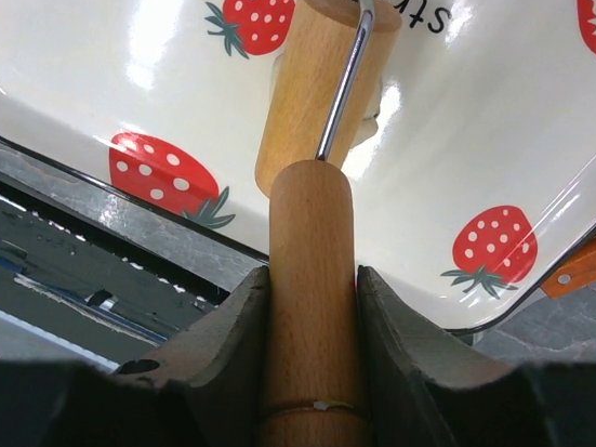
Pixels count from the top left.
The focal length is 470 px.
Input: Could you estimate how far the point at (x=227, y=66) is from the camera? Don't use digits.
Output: twenty-four centimetres
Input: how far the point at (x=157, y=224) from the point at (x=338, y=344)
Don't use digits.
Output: twenty-two centimetres
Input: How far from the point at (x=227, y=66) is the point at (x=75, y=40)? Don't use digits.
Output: eight centimetres
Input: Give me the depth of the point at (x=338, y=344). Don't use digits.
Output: eleven centimetres
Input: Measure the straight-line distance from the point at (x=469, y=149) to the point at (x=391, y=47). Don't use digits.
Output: nine centimetres
